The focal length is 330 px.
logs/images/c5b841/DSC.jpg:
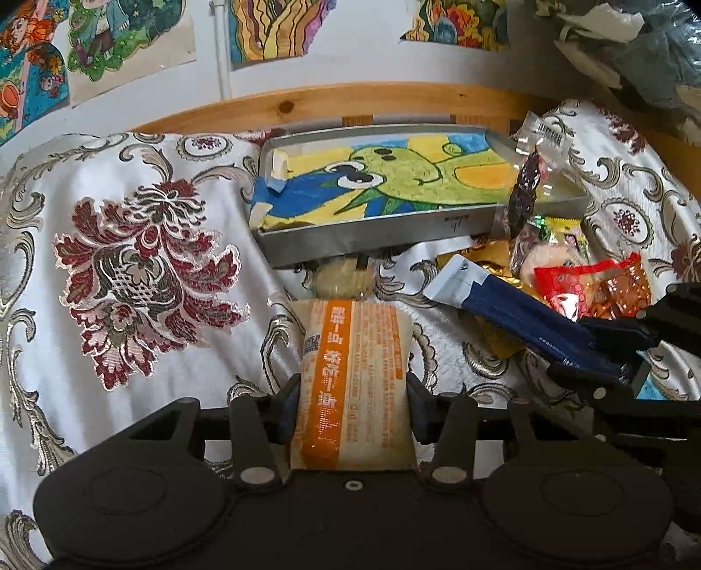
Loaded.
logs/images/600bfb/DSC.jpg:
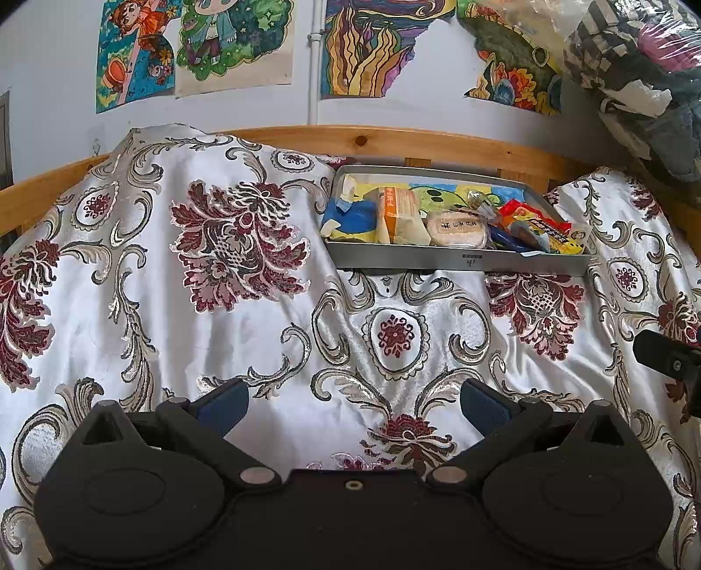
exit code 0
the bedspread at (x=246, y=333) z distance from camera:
10.5 inches.
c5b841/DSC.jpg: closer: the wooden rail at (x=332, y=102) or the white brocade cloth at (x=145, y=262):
The white brocade cloth.
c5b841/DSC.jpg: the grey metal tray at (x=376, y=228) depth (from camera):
10.3 inches.
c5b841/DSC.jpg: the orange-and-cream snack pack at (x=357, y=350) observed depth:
5.9 inches.
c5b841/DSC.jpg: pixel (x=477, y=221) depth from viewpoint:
10.8 inches.
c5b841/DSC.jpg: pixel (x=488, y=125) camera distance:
18.8 inches.
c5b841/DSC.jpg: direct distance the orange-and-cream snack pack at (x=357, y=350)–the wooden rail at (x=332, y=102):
16.4 inches.
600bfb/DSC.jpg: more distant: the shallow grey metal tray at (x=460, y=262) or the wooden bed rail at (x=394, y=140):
The wooden bed rail.
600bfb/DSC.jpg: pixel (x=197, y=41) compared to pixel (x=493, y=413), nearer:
Pixel (x=493, y=413).
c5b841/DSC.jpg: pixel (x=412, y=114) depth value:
17.8 inches.
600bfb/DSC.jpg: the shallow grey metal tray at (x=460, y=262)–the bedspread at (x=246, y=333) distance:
9.7 inches.
